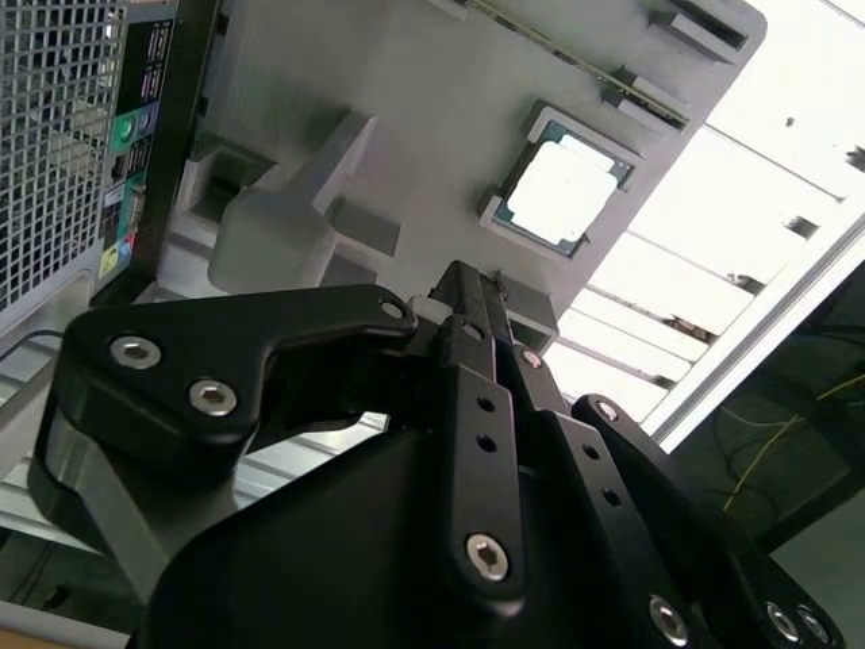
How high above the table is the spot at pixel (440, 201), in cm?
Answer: 0.0
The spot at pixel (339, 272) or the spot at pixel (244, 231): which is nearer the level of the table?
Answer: spot at pixel (339, 272)
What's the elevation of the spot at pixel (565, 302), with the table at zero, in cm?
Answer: 0.0
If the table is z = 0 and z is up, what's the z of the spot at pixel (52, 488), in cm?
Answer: 22.0
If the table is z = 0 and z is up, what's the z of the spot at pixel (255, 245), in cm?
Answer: 13.9
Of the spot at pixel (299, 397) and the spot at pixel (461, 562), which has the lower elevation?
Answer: spot at pixel (299, 397)
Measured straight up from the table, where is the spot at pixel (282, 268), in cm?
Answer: 13.9
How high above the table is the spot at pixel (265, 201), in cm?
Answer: 13.1
